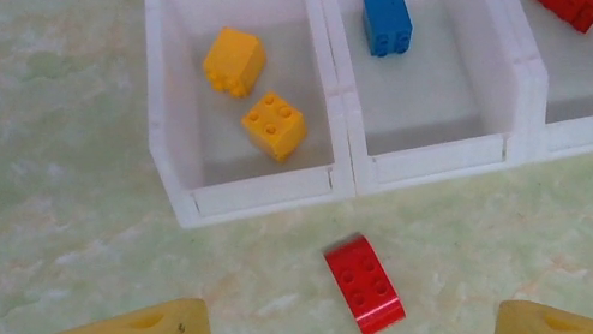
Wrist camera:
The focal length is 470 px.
If you covered the right half of this photo with your hand, would most of the blue brick at (387, 22) still be visible?
no
If one sentence says the blue brick at (387, 22) is not left of centre and another says the blue brick at (387, 22) is not right of centre, which sentence is correct, the first or the second?
the first
